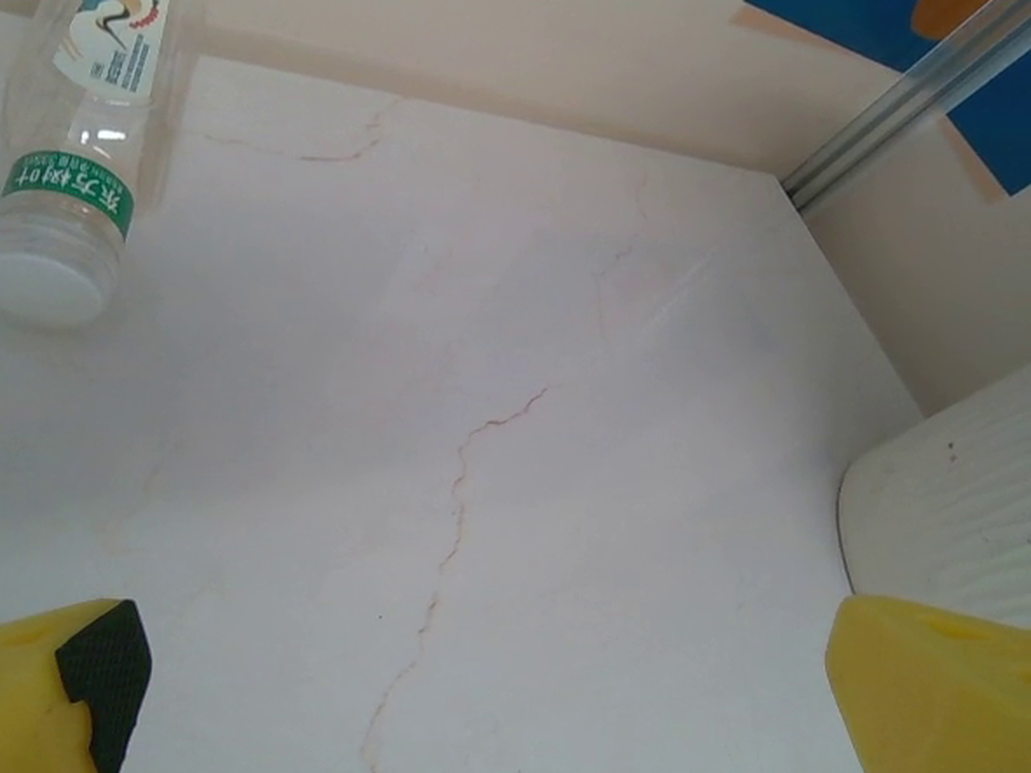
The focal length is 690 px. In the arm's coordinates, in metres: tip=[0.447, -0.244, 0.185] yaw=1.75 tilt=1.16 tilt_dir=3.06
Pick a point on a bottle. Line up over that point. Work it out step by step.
Bottle: at (98, 81)
Where the gripper would land: (214, 771)
Error right in the image ≈ -0.102 m
Error up in the image ≈ 0.206 m
Image right, in the arm's axes = (cos(yaw), sin(yaw)) = (cos(1.75), sin(1.75)) = (-0.178, 0.984)
Image up, in the arm's axes = (-sin(yaw), cos(yaw)) = (-0.984, -0.178)
Move = error right × image right + error up × image up = -0.102 × (-0.178, 0.984) + 0.206 × (-0.984, -0.178) = (-0.185, -0.137) m
Target = tip + move = (0.447, -0.244) + (-0.185, -0.137) = (0.262, -0.381) m
Length of the move = √((-0.185)² + (-0.137)²) = 0.230 m
Lined up before the move (within 0.02 m)? 0.230 ≥ 0.02, so no
